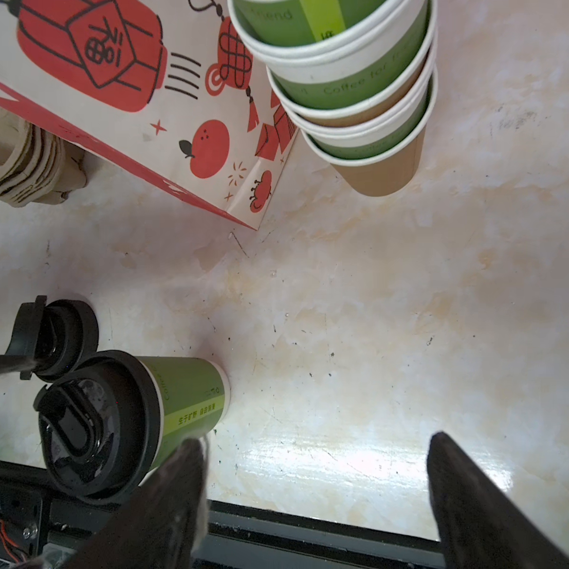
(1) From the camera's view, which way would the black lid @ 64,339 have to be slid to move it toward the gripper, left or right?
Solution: right
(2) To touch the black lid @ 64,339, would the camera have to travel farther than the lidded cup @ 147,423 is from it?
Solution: yes
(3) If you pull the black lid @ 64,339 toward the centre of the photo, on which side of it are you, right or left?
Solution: right
